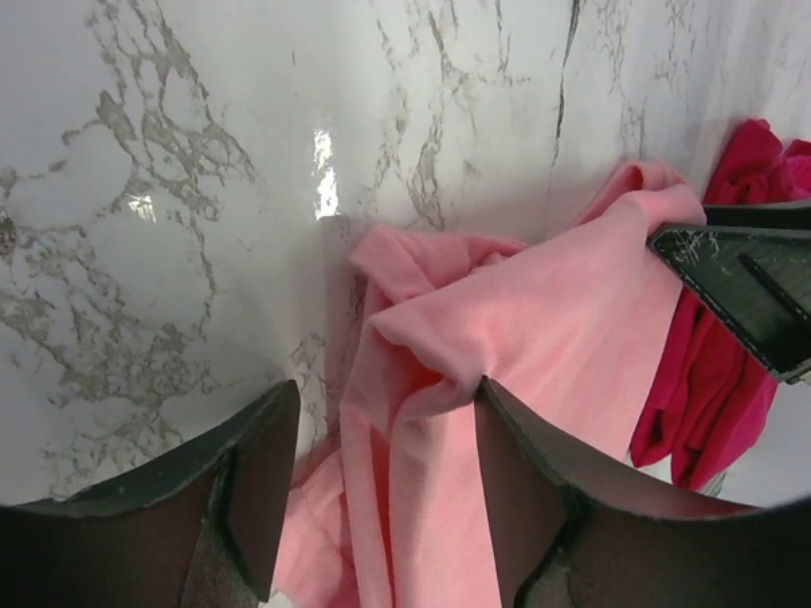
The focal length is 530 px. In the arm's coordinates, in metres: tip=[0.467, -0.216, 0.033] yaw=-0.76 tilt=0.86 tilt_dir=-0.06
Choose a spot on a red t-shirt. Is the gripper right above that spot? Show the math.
Red t-shirt: at (717, 375)
Going straight down, the gripper lands at: (383, 390)
Gap right in the image ≈ 0.291 m
Gap up in the image ≈ -0.090 m, after correcting for the viewing angle (in raw pixels, the point is above the landing spot)
Image right, in the arm's axes = (cos(yaw), sin(yaw)) = (cos(-0.76), sin(-0.76)) = (0.725, -0.689)
Image up, in the arm's axes = (-sin(yaw), cos(yaw)) = (0.689, 0.725)
Move = gap right × image right + gap up × image up = 0.291 × (0.725, -0.689) + (-0.090) × (0.689, 0.725) = (0.149, -0.266) m
Goal = tip + move = (0.467, -0.216) + (0.149, -0.266) = (0.616, -0.482) m
Length of the move = √(0.149² + (-0.266)²) = 0.305 m
Lined up (within 0.02 m)? 0.305 ≥ 0.02, so no
